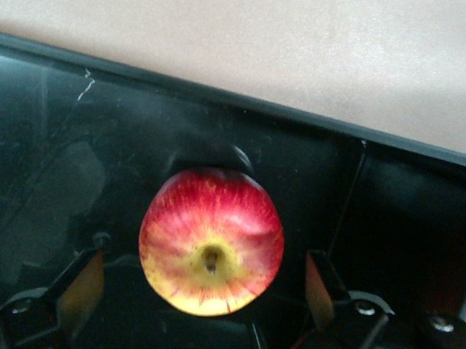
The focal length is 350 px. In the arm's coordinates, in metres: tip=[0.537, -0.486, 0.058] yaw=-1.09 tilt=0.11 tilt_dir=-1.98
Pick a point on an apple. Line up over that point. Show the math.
Apple: pixel (211, 254)
Where the gripper would land: (204, 268)
Offset right in the image ~ 0.003 m
Offset up in the image ~ 0.006 m
Image right, in the arm's axes = (cos(yaw), sin(yaw)) = (cos(-1.09), sin(-1.09)) = (0.462, -0.887)
Image up, in the arm's axes = (-sin(yaw), cos(yaw)) = (0.887, 0.462)
Move = offset right * image right + offset up * image up = 0.003 * (0.462, -0.887) + 0.006 * (0.887, 0.462) = (0.007, 0.000) m
Target = tip + move = (0.537, -0.486) + (0.007, 0.000) = (0.544, -0.486) m
Distance to move = sqrt(0.007**2 + 0.000**2) = 0.007 m
Lined up before moving (within 0.02 m)? 0.007 < 0.02, so yes
